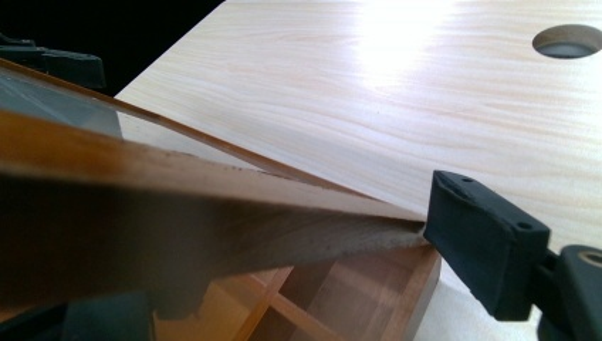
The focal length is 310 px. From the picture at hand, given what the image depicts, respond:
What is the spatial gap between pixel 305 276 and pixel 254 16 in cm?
45.5

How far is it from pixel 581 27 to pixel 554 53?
36mm

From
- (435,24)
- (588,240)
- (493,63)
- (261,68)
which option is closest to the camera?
(588,240)

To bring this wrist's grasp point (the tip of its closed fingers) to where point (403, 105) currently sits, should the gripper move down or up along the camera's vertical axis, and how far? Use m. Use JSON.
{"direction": "up", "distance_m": 0.066}

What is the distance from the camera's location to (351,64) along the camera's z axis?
35.0cm

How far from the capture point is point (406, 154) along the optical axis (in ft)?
0.83

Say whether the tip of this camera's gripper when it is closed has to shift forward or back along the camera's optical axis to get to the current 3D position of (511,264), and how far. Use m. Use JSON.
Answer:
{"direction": "back", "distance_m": 0.045}

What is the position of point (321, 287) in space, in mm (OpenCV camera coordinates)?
(14, 80, 210)

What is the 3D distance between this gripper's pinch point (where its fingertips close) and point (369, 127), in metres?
0.19

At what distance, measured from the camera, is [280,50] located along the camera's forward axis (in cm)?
42.0

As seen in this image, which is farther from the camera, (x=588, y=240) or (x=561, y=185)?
(x=561, y=185)

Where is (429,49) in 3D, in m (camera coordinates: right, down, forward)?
(0.136, -0.128, 0.324)

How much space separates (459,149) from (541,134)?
5.7 centimetres

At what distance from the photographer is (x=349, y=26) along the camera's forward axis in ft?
1.31

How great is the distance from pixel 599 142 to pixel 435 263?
0.16 metres

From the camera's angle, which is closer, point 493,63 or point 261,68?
point 493,63

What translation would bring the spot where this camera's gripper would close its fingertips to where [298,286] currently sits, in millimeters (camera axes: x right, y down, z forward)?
(-10, 71, 94)

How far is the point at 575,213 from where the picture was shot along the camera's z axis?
18.9 centimetres

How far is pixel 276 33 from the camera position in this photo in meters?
0.45

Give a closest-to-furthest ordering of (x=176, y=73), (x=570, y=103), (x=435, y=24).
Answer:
(x=570, y=103) → (x=435, y=24) → (x=176, y=73)

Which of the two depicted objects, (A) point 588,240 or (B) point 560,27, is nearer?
(A) point 588,240

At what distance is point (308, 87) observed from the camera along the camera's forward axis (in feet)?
1.15

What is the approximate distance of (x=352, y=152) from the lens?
274 mm

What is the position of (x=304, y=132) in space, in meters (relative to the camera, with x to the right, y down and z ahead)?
(0.004, -0.037, 0.309)

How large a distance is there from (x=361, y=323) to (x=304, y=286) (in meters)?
0.04

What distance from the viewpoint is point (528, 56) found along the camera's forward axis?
10.81 inches

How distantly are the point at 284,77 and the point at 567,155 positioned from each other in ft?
0.93
